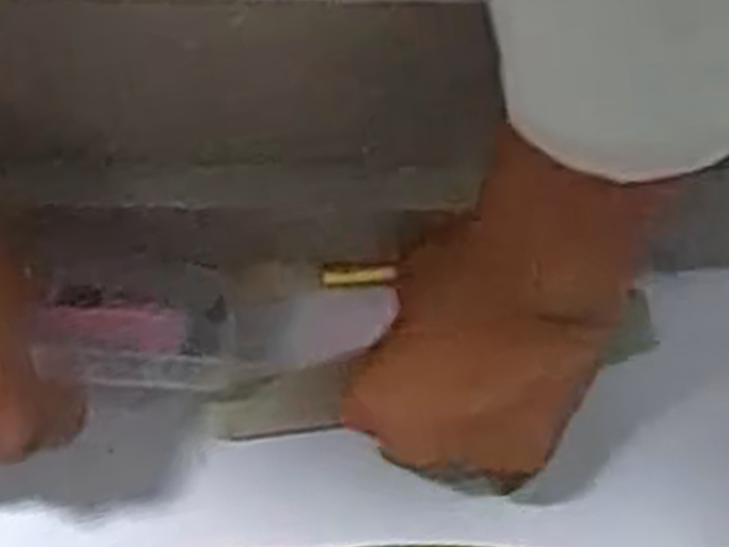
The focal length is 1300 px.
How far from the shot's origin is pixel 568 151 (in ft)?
1.043

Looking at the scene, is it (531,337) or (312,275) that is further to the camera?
(312,275)

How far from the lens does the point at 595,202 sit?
41.7cm

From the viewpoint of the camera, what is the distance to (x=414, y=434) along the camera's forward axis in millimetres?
434

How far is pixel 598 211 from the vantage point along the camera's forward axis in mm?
418

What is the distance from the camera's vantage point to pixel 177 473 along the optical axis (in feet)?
1.589

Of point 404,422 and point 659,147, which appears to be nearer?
point 659,147

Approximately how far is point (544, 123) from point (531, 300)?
0.375ft

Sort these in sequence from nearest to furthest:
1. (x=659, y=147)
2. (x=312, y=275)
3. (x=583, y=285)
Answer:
(x=659, y=147) → (x=583, y=285) → (x=312, y=275)

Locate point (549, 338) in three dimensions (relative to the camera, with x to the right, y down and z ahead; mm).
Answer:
(59, 21, 420)

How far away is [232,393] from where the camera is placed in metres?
0.463

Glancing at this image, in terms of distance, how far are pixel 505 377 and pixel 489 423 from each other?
1.6cm

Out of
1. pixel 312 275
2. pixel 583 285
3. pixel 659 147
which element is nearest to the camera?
pixel 659 147

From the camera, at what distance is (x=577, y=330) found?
0.416m

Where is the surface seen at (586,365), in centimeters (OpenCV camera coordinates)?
(7.0, 2.9, 41.5)

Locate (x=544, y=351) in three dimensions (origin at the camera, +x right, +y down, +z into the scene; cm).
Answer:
(5.8, 2.5, 42.0)

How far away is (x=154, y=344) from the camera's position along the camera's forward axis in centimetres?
46.5

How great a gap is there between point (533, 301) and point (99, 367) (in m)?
0.155

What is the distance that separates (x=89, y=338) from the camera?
460 mm

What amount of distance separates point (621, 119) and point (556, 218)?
0.116 metres

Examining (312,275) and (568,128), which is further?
(312,275)

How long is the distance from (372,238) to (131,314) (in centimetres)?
9.6
